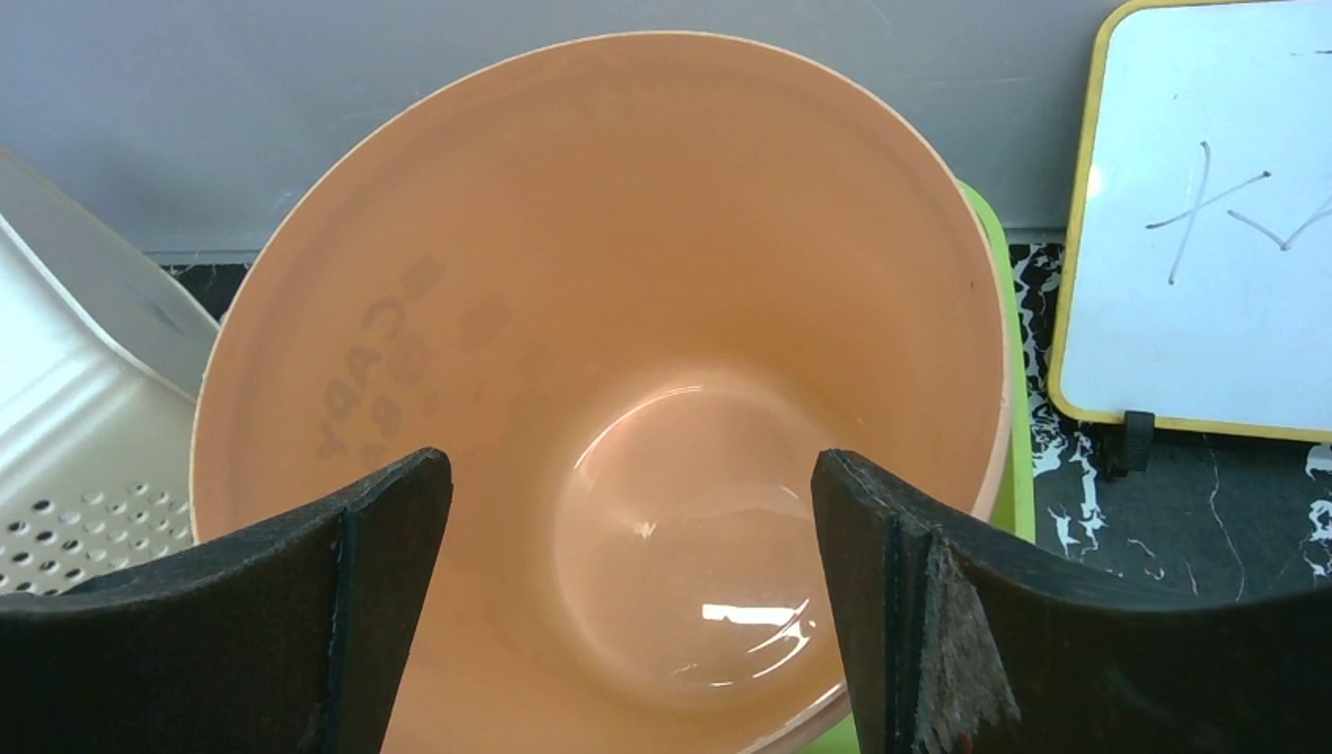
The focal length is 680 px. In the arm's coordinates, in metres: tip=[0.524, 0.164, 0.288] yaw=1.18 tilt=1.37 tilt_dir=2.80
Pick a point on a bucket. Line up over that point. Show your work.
Bucket: pixel (625, 283)
Going straight down, the gripper lands at: (755, 625)
Error right in the image ≈ -0.043 m
Error up in the image ≈ 0.154 m
Image right, in the arm's axes = (cos(yaw), sin(yaw)) = (cos(1.18), sin(1.18)) = (0.381, 0.925)
Image up, in the arm's axes = (-sin(yaw), cos(yaw)) = (-0.925, 0.381)
Move = error right × image right + error up × image up = -0.043 × (0.381, 0.925) + 0.154 × (-0.925, 0.381) = (-0.159, 0.019) m
New position = tip + move = (0.524, 0.164) + (-0.159, 0.019) = (0.365, 0.183) m
Length of the move = √((-0.159)² + 0.019²) = 0.160 m
Lined up before the move (within 0.02 m)? 0.160 ≥ 0.02, so no
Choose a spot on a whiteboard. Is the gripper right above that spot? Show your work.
Whiteboard: pixel (1196, 291)
Going straight down, the gripper lands at: (755, 625)
Error right in the image ≈ 0.240 m
Error up in the image ≈ 0.142 m
Image right, in the arm's axes = (cos(yaw), sin(yaw)) = (cos(1.18), sin(1.18)) = (0.381, 0.925)
Image up, in the arm's axes = (-sin(yaw), cos(yaw)) = (-0.925, 0.381)
Move = error right × image right + error up × image up = 0.240 × (0.381, 0.925) + 0.142 × (-0.925, 0.381) = (-0.040, 0.276) m
New position = tip + move = (0.524, 0.164) + (-0.040, 0.276) = (0.484, 0.440) m
Length of the move = √((-0.040)² + 0.276²) = 0.279 m
Lined up (within 0.02 m)? 0.279 ≥ 0.02, so no
